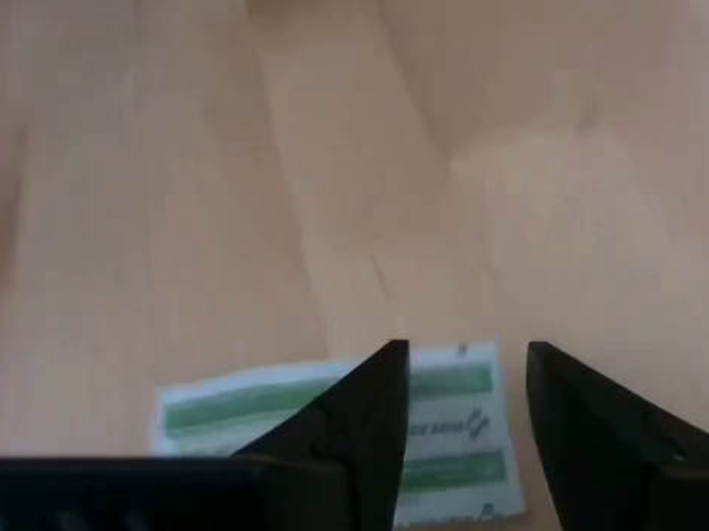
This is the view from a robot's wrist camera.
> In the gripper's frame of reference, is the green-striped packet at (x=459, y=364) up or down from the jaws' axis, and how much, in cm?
down by 0.4
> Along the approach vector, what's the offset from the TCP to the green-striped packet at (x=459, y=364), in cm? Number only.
0.7
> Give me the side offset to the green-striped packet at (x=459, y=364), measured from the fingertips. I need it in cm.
left by 0.2
